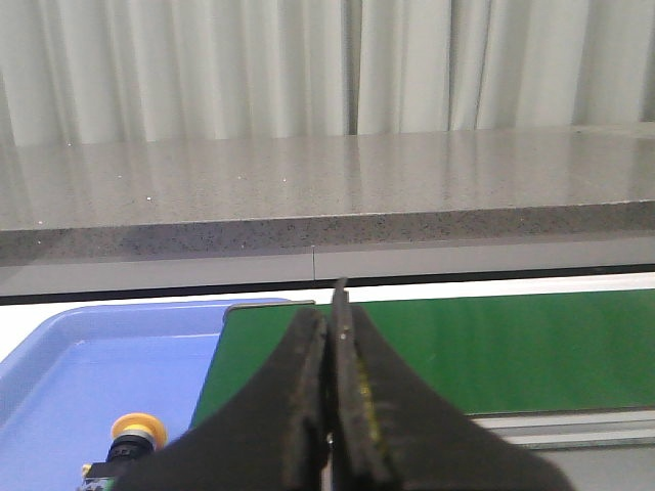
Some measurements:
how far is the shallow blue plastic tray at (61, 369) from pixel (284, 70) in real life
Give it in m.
In the real scene, pixel (284, 70) and the shallow blue plastic tray at (61, 369) are separated by 0.805 meters, point to point.
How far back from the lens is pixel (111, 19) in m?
The camera sees pixel (111, 19) at a depth of 1.070 meters.
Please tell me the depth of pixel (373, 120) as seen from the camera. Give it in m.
Judging by eye, pixel (373, 120) is 1.156 meters from the camera.
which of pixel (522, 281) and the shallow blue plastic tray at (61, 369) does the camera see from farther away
Depth comparison of pixel (522, 281) and the shallow blue plastic tray at (61, 369): the farther is pixel (522, 281).
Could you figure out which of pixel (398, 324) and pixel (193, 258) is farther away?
Of pixel (398, 324) and pixel (193, 258), the one with the larger depth is pixel (193, 258).
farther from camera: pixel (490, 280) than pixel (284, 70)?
no
